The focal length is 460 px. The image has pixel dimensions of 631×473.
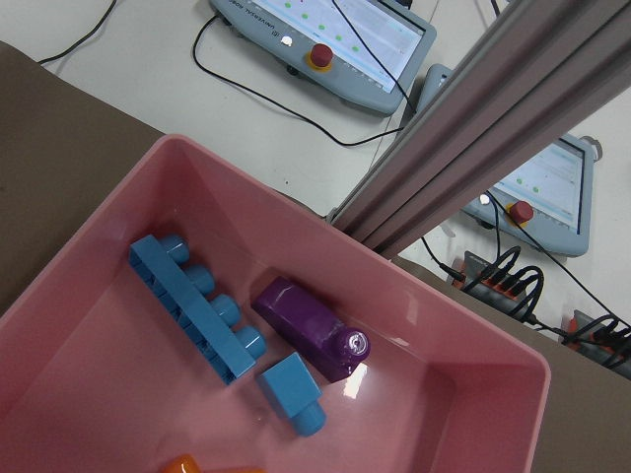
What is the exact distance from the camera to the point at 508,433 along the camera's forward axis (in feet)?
1.08

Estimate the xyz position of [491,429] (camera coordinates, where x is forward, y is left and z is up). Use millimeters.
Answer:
(348, -133, -144)

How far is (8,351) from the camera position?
25.6cm

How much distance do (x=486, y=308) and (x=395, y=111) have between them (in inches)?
13.19

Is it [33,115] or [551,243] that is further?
[551,243]

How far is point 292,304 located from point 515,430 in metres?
0.19

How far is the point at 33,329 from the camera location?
273 mm

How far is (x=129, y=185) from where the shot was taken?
0.29 meters

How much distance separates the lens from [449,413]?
403mm

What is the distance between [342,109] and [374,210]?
0.33m

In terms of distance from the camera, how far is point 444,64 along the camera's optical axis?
29.47 inches

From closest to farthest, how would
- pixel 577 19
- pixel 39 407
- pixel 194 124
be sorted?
pixel 577 19 < pixel 39 407 < pixel 194 124

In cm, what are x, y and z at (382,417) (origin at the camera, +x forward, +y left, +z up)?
(38.5, -5.5, -14.9)

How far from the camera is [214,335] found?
13.23 inches

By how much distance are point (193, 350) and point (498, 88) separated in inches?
11.00

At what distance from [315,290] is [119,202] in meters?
0.18

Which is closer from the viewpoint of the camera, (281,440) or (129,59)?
(281,440)

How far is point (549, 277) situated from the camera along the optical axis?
0.65 metres

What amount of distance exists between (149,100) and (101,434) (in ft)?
1.28

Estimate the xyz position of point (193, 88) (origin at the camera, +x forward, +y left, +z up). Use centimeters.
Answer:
(58.2, 15.5, 19.2)

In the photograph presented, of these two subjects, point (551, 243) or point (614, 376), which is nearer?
point (614, 376)

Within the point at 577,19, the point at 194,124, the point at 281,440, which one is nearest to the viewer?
the point at 577,19

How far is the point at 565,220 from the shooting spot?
657 mm
